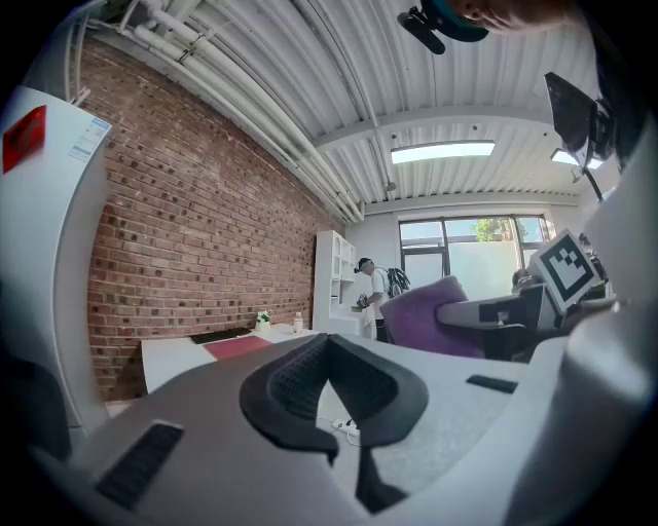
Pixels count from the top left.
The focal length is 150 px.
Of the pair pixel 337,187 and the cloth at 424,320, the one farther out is pixel 337,187.
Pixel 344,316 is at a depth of 6 ft.
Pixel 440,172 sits 7 ft from the camera.
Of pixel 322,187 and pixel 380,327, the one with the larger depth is pixel 322,187.
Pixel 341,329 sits 6 ft from the camera.
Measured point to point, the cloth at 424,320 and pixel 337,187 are 7 ft apart.
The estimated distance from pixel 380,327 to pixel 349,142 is 7 ft.
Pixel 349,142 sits 5 ft from the camera.
